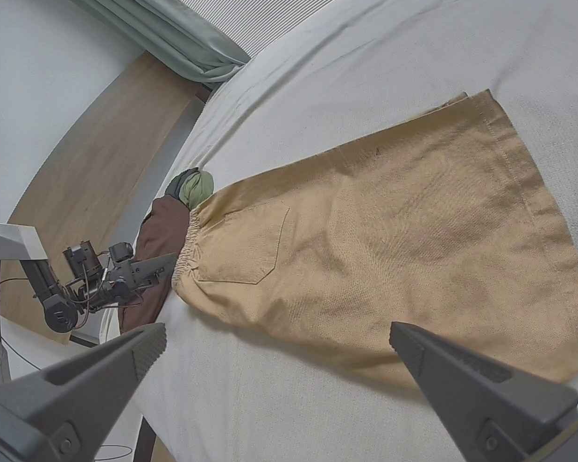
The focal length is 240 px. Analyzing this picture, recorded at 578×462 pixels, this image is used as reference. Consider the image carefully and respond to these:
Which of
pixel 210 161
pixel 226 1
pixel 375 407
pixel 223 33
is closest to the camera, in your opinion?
pixel 375 407

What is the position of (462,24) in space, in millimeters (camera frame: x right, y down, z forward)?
(272, -303, 241)

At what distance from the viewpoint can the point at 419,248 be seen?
0.191 m

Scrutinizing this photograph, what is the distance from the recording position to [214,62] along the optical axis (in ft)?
3.588

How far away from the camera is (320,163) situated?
30.4 cm

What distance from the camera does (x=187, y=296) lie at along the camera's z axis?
13.52 inches

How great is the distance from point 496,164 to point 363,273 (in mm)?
151

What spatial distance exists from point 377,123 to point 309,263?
20.0 centimetres

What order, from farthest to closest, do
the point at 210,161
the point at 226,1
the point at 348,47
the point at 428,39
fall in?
the point at 226,1, the point at 210,161, the point at 348,47, the point at 428,39

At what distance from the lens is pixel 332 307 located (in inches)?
7.96

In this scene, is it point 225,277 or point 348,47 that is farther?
point 348,47

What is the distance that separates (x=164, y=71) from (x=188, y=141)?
1.765 feet

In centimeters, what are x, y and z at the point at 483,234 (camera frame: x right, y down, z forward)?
(15.0, 0.6, 15.9)

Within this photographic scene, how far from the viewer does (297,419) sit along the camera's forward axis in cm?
19.6

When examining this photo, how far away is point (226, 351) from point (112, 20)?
158.6 cm

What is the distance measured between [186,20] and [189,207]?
3.554 feet

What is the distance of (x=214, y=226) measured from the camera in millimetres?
399

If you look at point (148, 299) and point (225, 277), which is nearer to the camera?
point (225, 277)

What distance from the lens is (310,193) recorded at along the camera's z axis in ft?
1.003

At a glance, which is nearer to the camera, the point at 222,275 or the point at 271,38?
the point at 222,275

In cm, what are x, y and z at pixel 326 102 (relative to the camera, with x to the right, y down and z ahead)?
(6.9, -22.6, 39.1)

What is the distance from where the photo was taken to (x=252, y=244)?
311 millimetres

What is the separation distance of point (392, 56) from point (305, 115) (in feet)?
0.611
